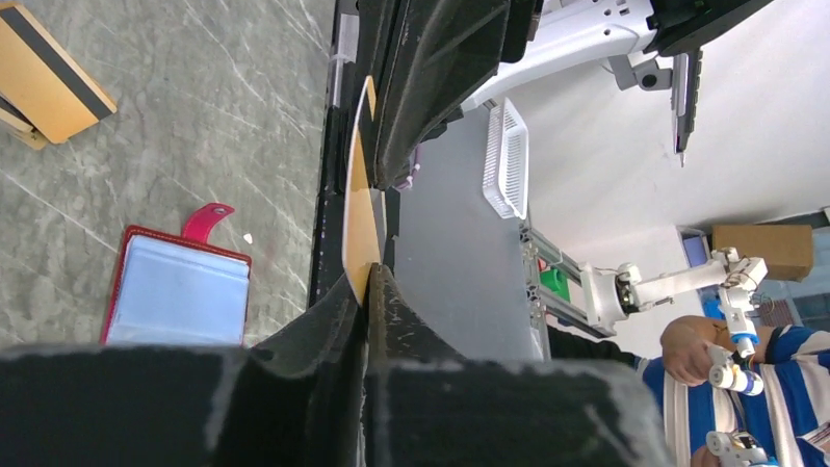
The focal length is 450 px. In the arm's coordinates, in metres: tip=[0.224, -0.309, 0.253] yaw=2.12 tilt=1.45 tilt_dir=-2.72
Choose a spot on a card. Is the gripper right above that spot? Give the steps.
Card: at (361, 208)
Going straight down, the gripper lands at: (109, 365)
Error right in the image ≈ -0.026 m (measured parallel to the ground, though from here the point appears right of the landing spot)
Error up in the image ≈ 0.005 m
Image right, in the arm's axes = (cos(yaw), sin(yaw)) = (cos(2.12), sin(2.12)) = (-0.522, 0.853)
Image up, in the arm's axes = (-sin(yaw), cos(yaw)) = (-0.853, -0.522)
Move = error right × image right + error up × image up = -0.026 × (-0.522, 0.853) + 0.005 × (-0.853, -0.522) = (0.009, -0.025) m
Goal = tip + move = (0.224, -0.309) + (0.009, -0.025) = (0.233, -0.334) m
Distance to move = √(0.009² + (-0.025)²) = 0.027 m
Lined up (within 0.02 m)? 0.027 ≥ 0.02, so no
